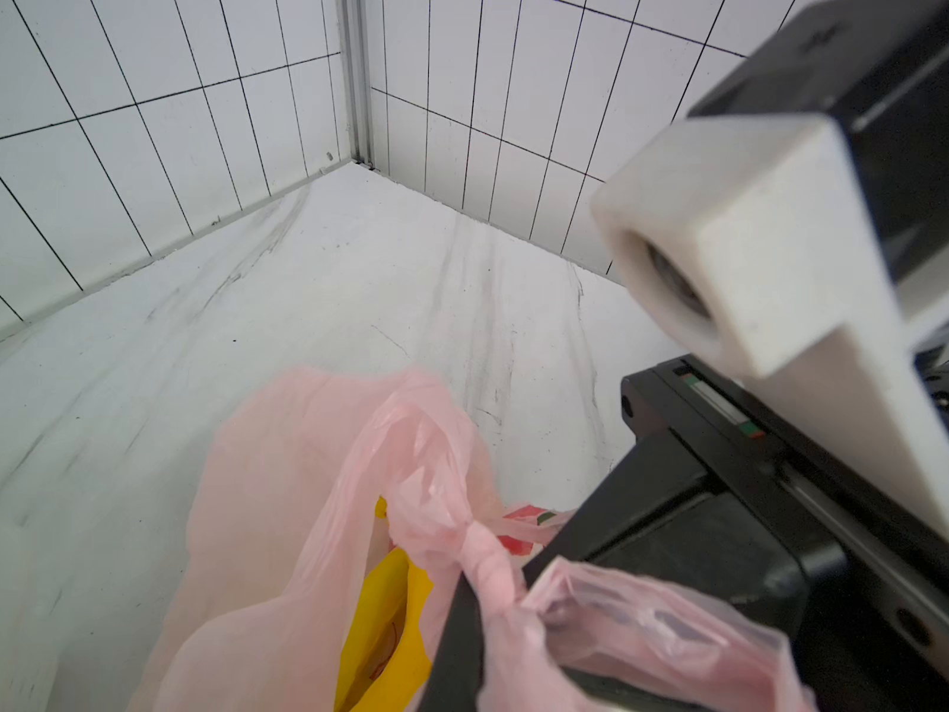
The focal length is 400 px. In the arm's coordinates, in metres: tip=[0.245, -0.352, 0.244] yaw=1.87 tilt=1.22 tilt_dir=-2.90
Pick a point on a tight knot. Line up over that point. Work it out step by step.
Tight knot: pixel (477, 542)
Going straight down, the gripper lands at: (473, 582)
Gap right in the image ≈ 0.000 m
Gap up in the image ≈ 0.006 m
Image right, in the arm's axes = (cos(yaw), sin(yaw)) = (cos(1.87), sin(1.87)) = (-0.295, 0.956)
Image up, in the arm's axes = (-sin(yaw), cos(yaw)) = (-0.956, -0.295)
Move = gap right × image right + gap up × image up = 0.000 × (-0.295, 0.956) + 0.006 × (-0.956, -0.295) = (-0.006, -0.002) m
Target = tip + move = (0.245, -0.352) + (-0.006, -0.002) = (0.239, -0.354) m
Length of the move = √((-0.006)² + (-0.002)²) = 0.006 m
Lined up to begin with (within 0.02 m)? 0.006 < 0.02, so yes
